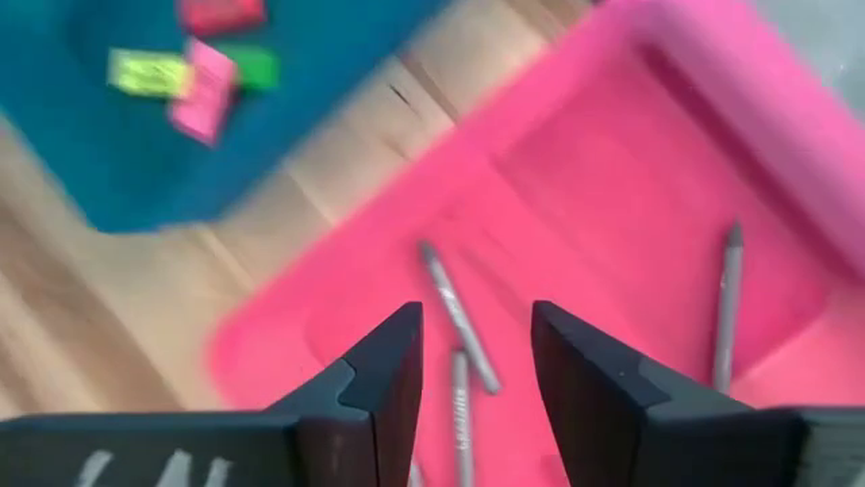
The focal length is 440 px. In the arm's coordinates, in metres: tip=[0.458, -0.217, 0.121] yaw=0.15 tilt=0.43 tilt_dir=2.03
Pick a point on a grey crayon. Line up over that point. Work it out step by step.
Grey crayon: at (457, 313)
Spot straight below the gripper: (495, 290)
Gap right in the picture ≈ -0.019 m
Gap up in the picture ≈ -0.011 m
Picture right, in the arm's axes = (cos(yaw), sin(yaw)) = (cos(0.15), sin(0.15)) = (0.989, 0.149)
Picture up, in the arm's axes = (-sin(yaw), cos(yaw)) = (-0.149, 0.989)
Move = gap right × picture right + gap up × picture up = -0.019 × (0.989, 0.149) + (-0.011) × (-0.149, 0.989) = (-0.017, -0.014) m
New position = tip + move = (0.458, -0.217) + (-0.017, -0.014) = (0.441, -0.231) m
Distance to move = √((-0.017)² + (-0.014)²) = 0.022 m
Lined up before the move (within 0.02 m)? 0.022 ≥ 0.02, so no
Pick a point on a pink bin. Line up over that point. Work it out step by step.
Pink bin: at (668, 133)
Spot straight below the gripper: (495, 290)
Gap right in the picture ≈ 0.090 m
Gap up in the picture ≈ 0.081 m
Picture right, in the arm's axes = (cos(yaw), sin(yaw)) = (cos(0.15), sin(0.15)) = (0.989, 0.149)
Picture up, in the arm's axes = (-sin(yaw), cos(yaw)) = (-0.149, 0.989)
Move = gap right × picture right + gap up × picture up = 0.090 × (0.989, 0.149) + 0.081 × (-0.149, 0.989) = (0.077, 0.094) m
New position = tip + move = (0.458, -0.217) + (0.077, 0.094) = (0.535, -0.123) m
Distance to move = √(0.077² + 0.094²) = 0.122 m
Lined up before the move (within 0.02 m)? 0.122 ≥ 0.02, so no
